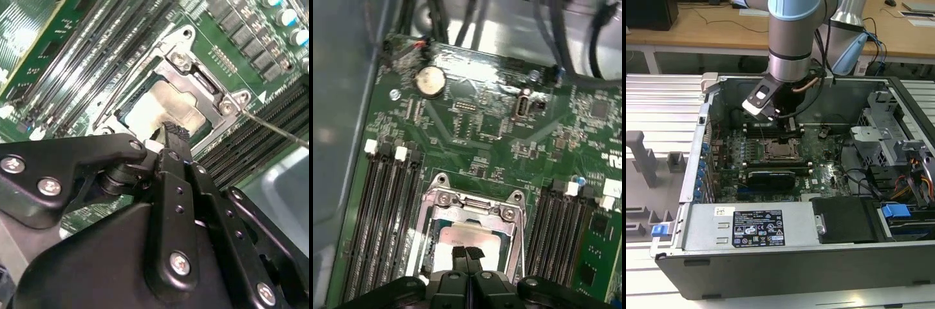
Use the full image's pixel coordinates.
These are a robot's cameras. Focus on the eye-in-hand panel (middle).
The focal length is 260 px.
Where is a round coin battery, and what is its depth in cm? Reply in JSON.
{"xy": [430, 81], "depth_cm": 18.0}
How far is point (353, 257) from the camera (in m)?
0.19
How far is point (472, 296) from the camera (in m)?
0.11
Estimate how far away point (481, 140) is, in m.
0.19
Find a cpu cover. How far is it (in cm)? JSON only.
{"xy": [470, 203], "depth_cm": 18.1}
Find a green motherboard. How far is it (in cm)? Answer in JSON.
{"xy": [504, 130], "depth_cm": 18.6}
